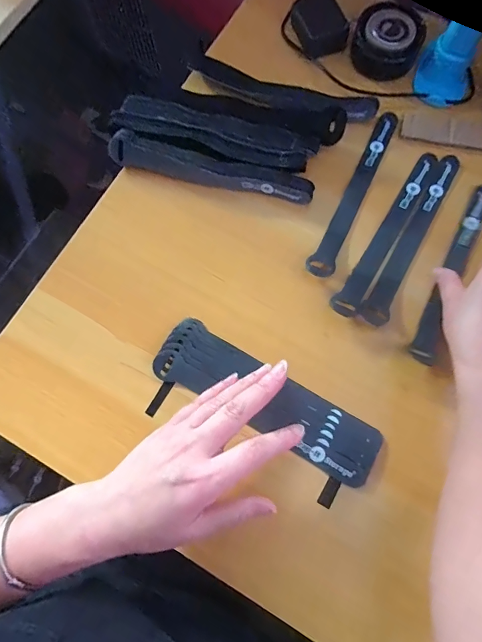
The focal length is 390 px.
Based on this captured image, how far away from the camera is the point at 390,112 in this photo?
42.1cm

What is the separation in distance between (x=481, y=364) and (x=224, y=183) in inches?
10.69

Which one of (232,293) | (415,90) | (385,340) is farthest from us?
(415,90)

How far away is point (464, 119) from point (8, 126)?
2.196 ft

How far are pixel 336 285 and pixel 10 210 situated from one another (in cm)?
65.2

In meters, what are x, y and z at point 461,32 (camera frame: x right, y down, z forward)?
(0.224, -0.292, 0.397)

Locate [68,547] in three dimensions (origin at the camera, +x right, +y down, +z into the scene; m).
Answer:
(-0.108, 0.142, 0.245)

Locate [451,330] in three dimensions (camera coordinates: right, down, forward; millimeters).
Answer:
(161, 7, 296)

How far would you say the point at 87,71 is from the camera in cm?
68.9

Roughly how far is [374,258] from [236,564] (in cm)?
28.8

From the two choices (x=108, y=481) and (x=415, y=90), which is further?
(x=415, y=90)

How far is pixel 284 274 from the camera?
37.8cm

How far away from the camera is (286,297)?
1.226ft

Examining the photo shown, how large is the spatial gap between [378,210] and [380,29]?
0.210 metres

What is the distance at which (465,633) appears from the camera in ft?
0.734

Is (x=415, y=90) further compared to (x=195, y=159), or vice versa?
(x=415, y=90)

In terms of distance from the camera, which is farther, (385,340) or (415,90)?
(415,90)

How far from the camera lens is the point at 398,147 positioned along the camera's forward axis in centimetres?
41.0

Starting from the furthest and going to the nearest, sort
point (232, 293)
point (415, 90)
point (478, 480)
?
point (415, 90)
point (232, 293)
point (478, 480)

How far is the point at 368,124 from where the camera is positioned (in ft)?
1.359

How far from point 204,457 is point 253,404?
0.153 feet

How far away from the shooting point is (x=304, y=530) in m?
0.308

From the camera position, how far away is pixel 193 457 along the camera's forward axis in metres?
0.250
